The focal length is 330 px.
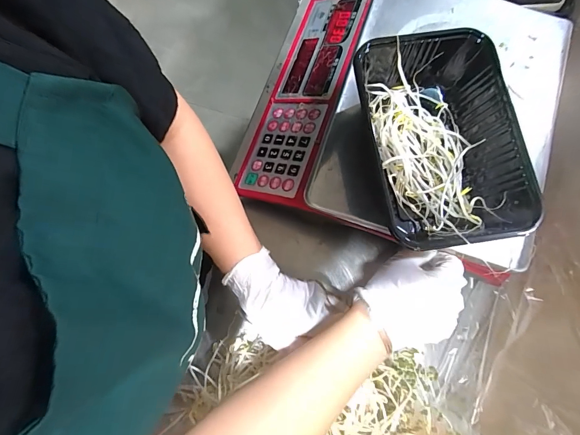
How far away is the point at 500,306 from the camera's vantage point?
0.356 meters

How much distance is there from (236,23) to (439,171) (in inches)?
62.47

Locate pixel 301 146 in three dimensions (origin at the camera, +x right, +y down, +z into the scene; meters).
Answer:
(0.012, -0.079, 0.371)

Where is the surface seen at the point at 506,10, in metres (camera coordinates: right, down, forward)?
(0.238, -0.228, 0.363)

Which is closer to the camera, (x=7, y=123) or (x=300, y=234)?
(x=7, y=123)

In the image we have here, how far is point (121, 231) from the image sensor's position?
180mm

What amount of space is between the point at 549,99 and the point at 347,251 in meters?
0.274

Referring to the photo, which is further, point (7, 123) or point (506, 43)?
point (506, 43)

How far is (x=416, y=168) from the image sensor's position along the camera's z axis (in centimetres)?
30.9

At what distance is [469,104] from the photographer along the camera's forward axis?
12.09 inches

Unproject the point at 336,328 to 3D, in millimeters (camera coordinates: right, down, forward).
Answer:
(38, 91, 271)

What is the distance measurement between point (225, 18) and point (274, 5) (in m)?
0.254

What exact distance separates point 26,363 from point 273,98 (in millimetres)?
358

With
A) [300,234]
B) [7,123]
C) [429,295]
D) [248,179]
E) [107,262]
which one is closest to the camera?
[7,123]

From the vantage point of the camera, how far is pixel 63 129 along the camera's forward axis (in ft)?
0.507

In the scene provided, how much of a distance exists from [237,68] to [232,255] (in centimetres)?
130.1

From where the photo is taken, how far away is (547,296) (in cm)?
29.3

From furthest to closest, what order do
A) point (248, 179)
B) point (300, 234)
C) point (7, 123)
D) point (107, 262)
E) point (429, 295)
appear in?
point (300, 234)
point (248, 179)
point (429, 295)
point (107, 262)
point (7, 123)

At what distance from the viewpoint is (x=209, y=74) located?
4.841 ft

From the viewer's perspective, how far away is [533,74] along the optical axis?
1.157 ft

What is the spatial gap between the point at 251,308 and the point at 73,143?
0.710 ft

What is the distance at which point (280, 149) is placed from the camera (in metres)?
0.382

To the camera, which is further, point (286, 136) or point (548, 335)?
point (286, 136)
